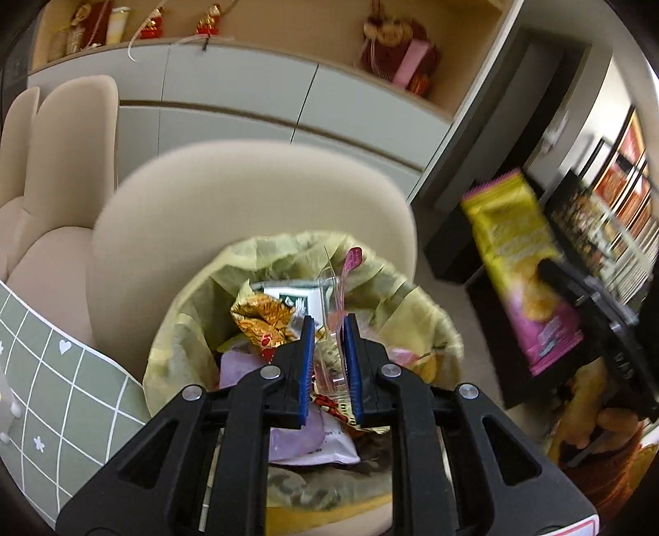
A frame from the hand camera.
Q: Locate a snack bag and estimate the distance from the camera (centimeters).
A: (514, 264), 12.5 centimetres
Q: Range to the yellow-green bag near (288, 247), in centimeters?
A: Its depth is about 21.4 centimetres.
